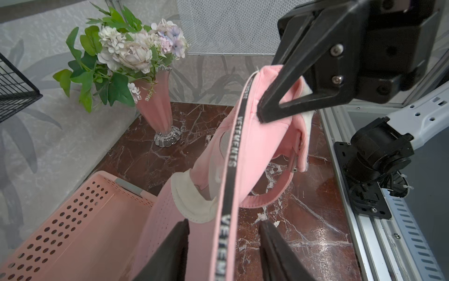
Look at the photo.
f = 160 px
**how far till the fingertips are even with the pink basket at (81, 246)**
Approximately 0.150 meters

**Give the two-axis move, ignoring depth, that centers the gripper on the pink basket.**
Left 0.316 meters, then down 0.269 meters

